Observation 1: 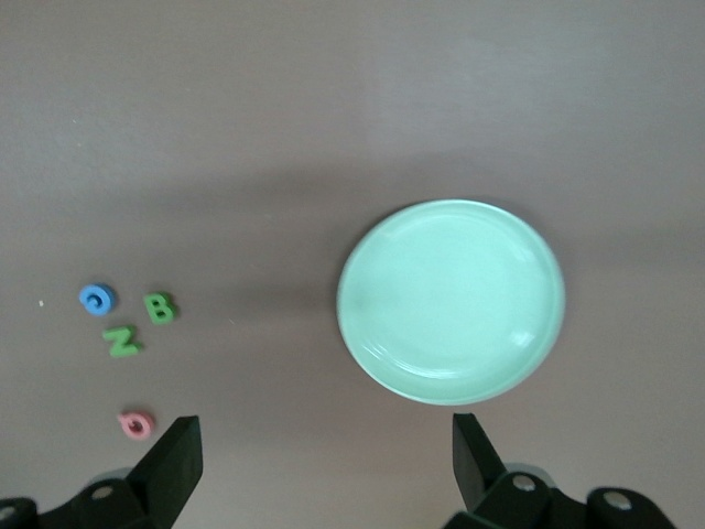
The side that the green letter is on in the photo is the left.
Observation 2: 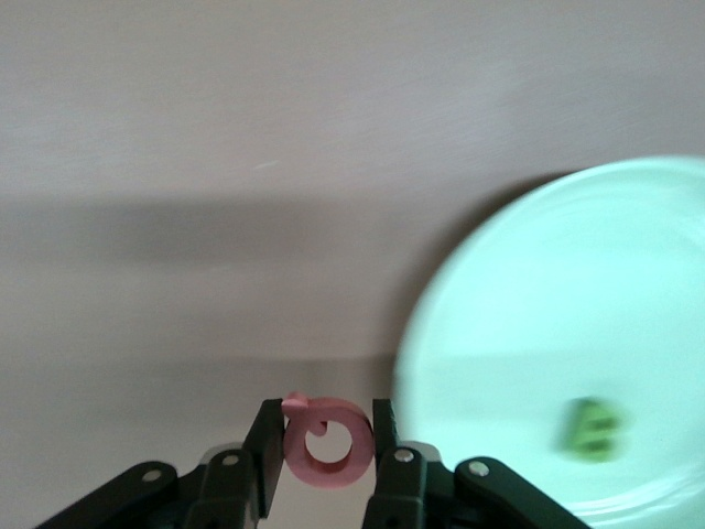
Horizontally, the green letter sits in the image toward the right.
